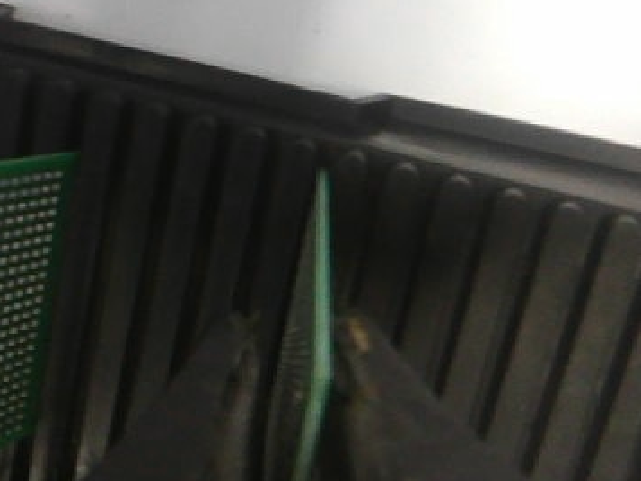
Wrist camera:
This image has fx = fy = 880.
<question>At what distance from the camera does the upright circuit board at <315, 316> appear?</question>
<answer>about 11.2 cm</answer>
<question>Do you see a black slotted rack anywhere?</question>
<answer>yes</answer>
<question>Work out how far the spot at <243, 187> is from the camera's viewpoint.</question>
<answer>about 15.7 cm</answer>
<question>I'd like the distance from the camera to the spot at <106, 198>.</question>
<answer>about 16.1 cm</answer>
